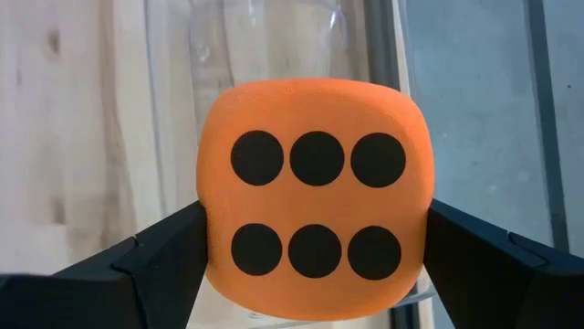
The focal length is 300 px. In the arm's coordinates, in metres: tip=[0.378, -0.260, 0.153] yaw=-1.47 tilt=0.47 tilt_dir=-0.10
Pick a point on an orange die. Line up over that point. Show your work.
Orange die: at (316, 198)
Where the gripper would land: (319, 212)
Gap right in the picture ≈ -0.004 m
Gap up in the picture ≈ 0.005 m
Picture right, in the arm's axes = (cos(yaw), sin(yaw)) = (cos(-1.47), sin(-1.47)) = (0.101, -0.995)
Picture up, in the arm's axes = (-sin(yaw), cos(yaw)) = (0.995, 0.101)
Move = gap right × picture right + gap up × picture up = -0.004 × (0.101, -0.995) + 0.005 × (0.995, 0.101) = (0.005, 0.004) m
Target = tip + move = (0.378, -0.260) + (0.005, 0.004) = (0.383, -0.256) m
Distance to move = √(0.005² + 0.004²) = 0.006 m
Lined up before the move (within 0.02 m)? 0.006 < 0.02, so yes
